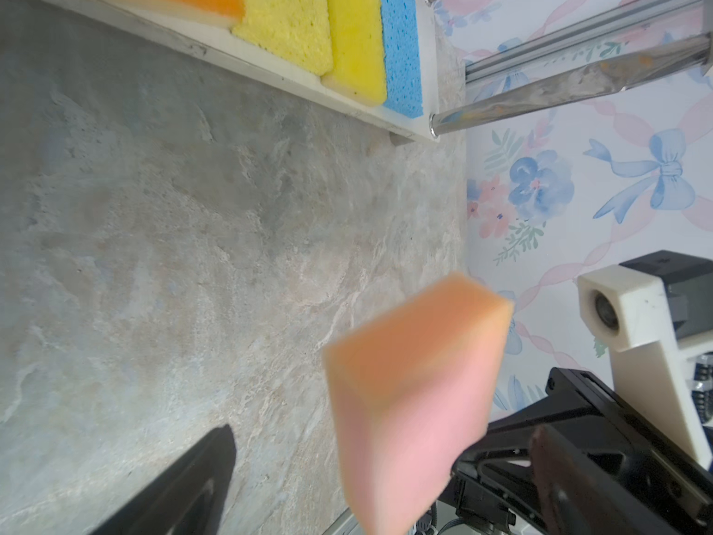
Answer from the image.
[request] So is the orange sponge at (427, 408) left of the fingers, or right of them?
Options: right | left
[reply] right
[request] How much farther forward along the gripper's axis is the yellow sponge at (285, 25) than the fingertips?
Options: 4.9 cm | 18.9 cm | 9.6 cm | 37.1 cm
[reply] 18.9 cm
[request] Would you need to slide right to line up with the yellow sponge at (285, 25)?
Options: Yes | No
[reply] No
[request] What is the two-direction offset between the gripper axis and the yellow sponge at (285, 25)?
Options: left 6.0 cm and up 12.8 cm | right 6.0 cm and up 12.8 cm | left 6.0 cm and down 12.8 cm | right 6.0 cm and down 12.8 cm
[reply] left 6.0 cm and up 12.8 cm
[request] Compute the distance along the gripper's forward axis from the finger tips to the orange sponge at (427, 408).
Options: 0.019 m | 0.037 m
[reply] 0.019 m
